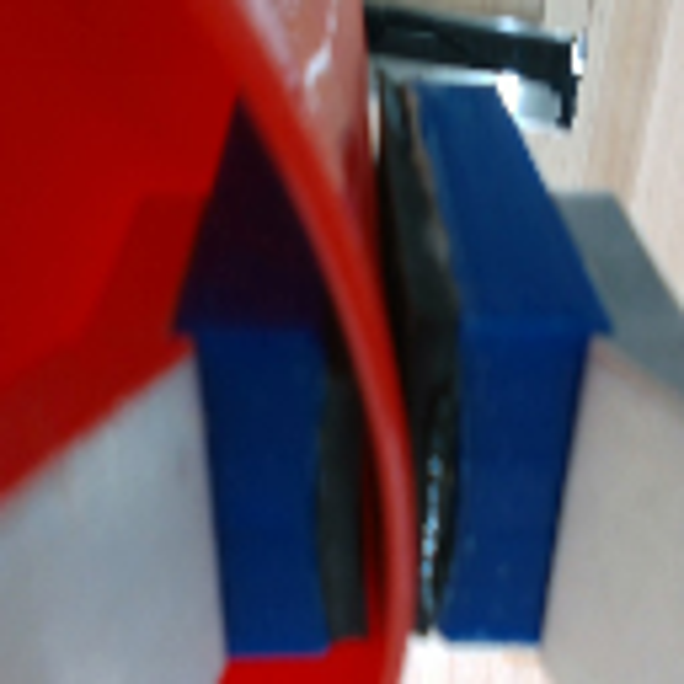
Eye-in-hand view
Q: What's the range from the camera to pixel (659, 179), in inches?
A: Looks like 15.2 in.
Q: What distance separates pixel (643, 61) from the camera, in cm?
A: The depth is 36.6 cm.
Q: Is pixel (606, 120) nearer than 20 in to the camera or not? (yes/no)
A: Yes
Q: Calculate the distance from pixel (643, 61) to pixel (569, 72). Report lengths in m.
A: Just about 0.061 m.
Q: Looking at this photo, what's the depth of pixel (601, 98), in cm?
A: 37.2 cm.
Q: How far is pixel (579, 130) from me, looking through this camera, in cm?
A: Estimated at 37.8 cm.
